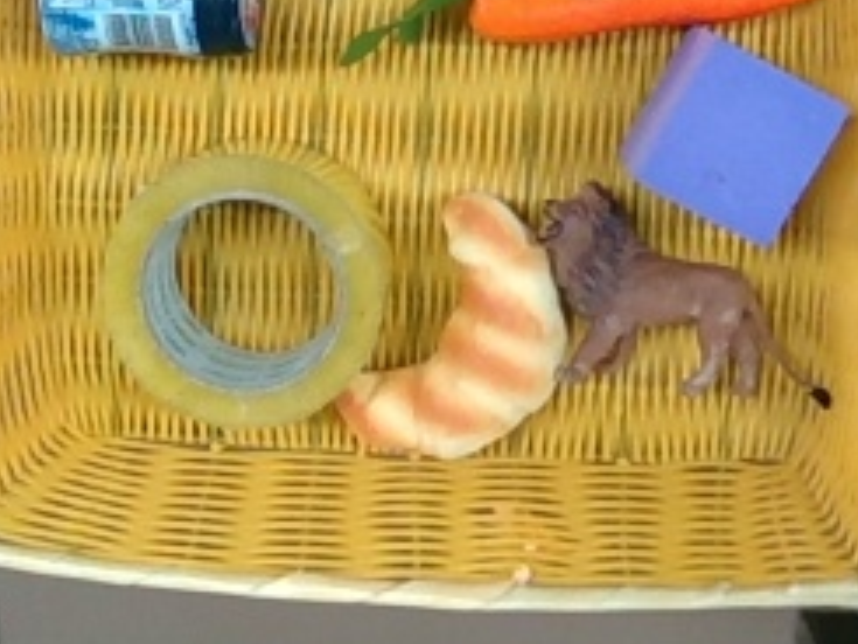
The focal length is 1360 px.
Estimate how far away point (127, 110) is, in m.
0.573
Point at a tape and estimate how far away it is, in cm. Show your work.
Pixel: (229, 386)
Endpoints: (103, 287), (386, 287)
Apparent span = 386 − 103 = 283 px
Actual span ≈ 11.1 cm
Depth = focal length × actual span / apparent span = 1360 × 11.1 / 283 = 53.3 cm
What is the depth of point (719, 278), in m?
0.554
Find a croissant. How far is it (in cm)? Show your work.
Pixel: (495, 369)
Endpoints: (413, 450), (532, 240)
Apparent span = √((532 − 413)² + (450 − 240)²) = 241 px
Actual span ≈ 10.2 cm
Depth = focal length × actual span / apparent span = 1360 × 10.2 / 241 = 57.6 cm
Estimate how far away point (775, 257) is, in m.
0.568
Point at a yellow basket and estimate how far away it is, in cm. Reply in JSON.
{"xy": [635, 495], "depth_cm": 56.9}
